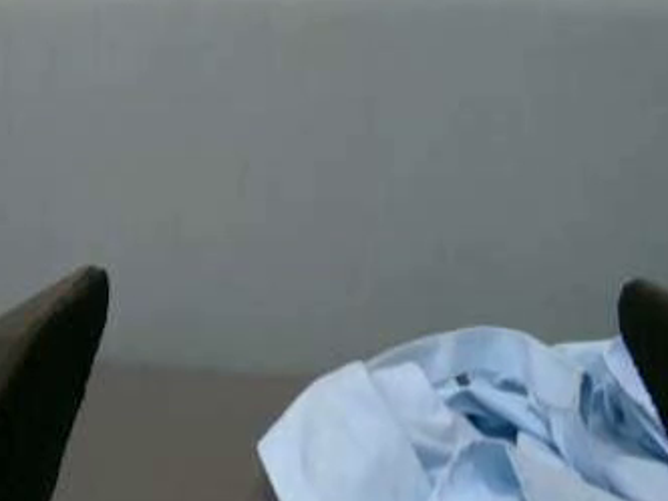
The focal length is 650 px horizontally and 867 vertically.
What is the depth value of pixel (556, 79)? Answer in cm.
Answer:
roughly 72.9 centimetres
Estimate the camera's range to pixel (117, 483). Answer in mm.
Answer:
roughly 502 millimetres
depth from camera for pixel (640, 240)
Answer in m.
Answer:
roughly 0.751 metres
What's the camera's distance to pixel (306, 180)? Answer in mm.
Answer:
roughly 751 millimetres
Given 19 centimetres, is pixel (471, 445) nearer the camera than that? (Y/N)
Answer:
N
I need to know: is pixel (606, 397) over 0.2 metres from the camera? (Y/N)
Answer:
Y
